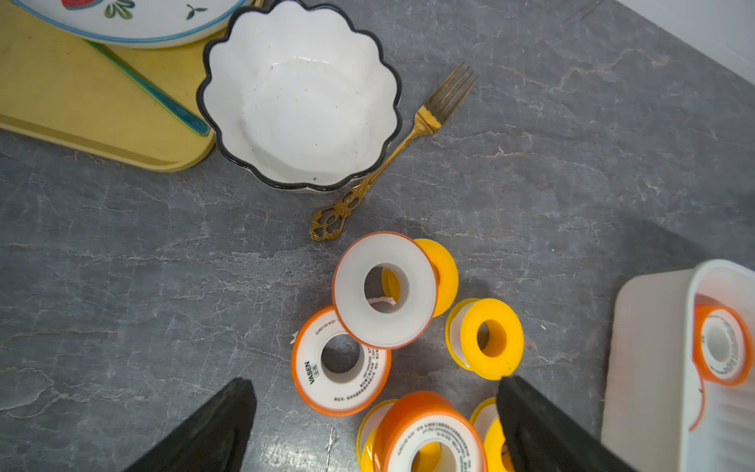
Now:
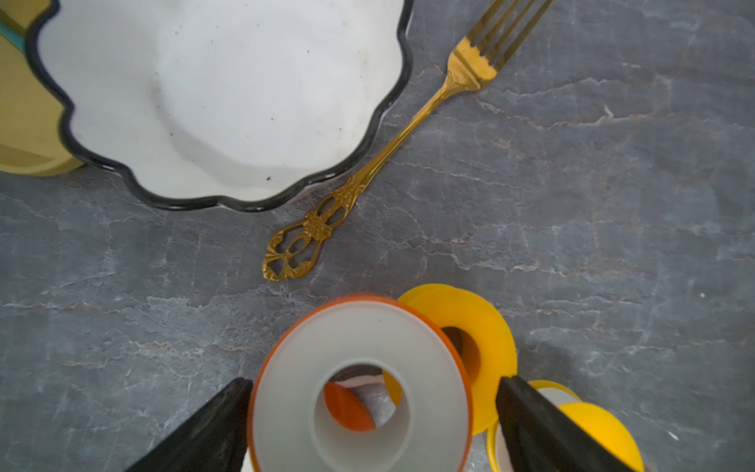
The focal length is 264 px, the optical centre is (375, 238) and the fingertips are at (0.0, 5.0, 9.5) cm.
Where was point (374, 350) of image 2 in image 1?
[390, 257]
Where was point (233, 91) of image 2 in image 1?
[291, 126]
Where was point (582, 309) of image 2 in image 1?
[493, 258]
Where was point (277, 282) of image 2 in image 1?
[318, 242]
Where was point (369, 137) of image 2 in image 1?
[382, 157]
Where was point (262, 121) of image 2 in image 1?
[309, 145]
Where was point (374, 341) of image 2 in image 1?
[390, 252]
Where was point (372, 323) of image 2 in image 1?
[389, 244]
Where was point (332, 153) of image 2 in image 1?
[352, 165]
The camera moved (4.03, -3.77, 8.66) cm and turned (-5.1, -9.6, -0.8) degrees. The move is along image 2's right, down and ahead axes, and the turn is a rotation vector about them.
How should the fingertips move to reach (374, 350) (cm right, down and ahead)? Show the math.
Same point in image 1: (390, 257)
Lens distortion: small
Without the rotation = (390, 257) rotated by (5.1, 9.6, 0.8) degrees = (435, 234)
Shift in y = 234 - 350 = -116 px
Pixels from centre = 234 - 238 = -4 px
Depth = (focal length * move down - pixels from centre * move ahead) / shift = (264 * (-3.77) - (-4) * 8.66) / (-116) = (-995.28 - (-34.64)) / (-116) = -960.64 / (-116) = 8.3 cm
Right of the camera ~ 0.0 cm
Down from the camera ~ 3.3 cm
Offset = (right, down, depth) - fingertips = (0.0, 3.3, 8.3) - (0.0, 5.0, 9.5) = (0.0, -1.7, -1.2) cm
Between the fingers? no
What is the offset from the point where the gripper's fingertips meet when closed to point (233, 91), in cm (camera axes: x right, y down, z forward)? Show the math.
Same point in image 1: (291, 126)
Lens distortion: small
Without the rotation = (291, 126) rotated by (5.1, 9.6, 0.8) degrees = (337, 101)
Shift in x = 337 - 233 = 104 px
Pixels from centre = 337 - 375 = -38 px
Depth = (focal length * move right - pixels from centre * move ahead) / shift = (264 * 4.03 - (-38) * 8.66) / 104 = (1063.92 - (-329.08)) / 104 = 1393 / 104 = 13.4 cm
Right of the camera ~ -7.2 cm
Down from the camera ~ -7.0 cm
Offset = (right, down, depth) - fingertips = (-7.2, -7.0, 13.4) - (0.0, 5.0, 9.5) = (-7.2, -12.0, 3.9) cm
Between the fingers? no
